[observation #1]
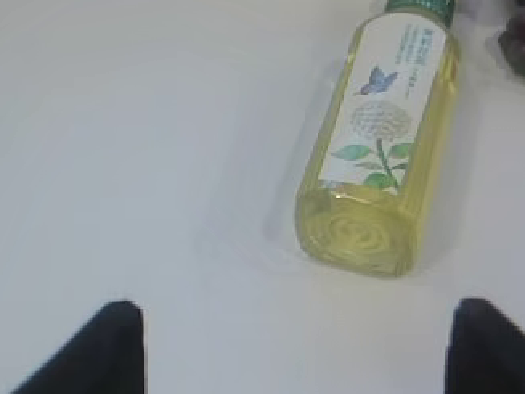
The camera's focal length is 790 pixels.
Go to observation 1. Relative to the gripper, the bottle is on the right.
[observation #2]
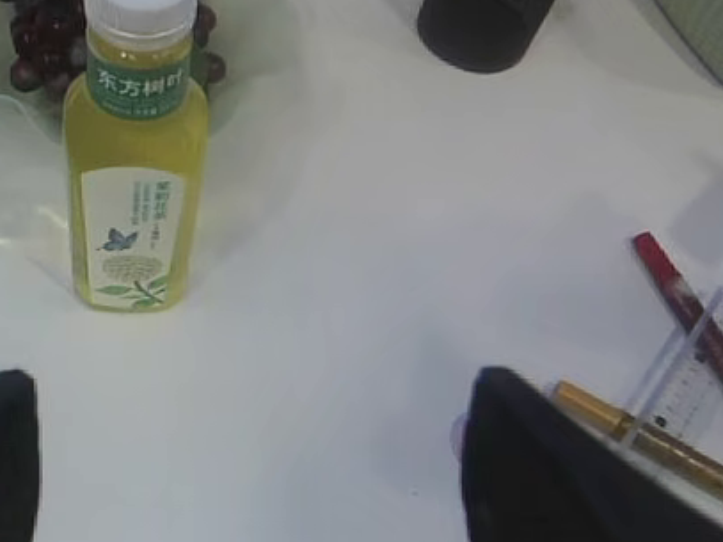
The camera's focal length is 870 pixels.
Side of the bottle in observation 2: left.
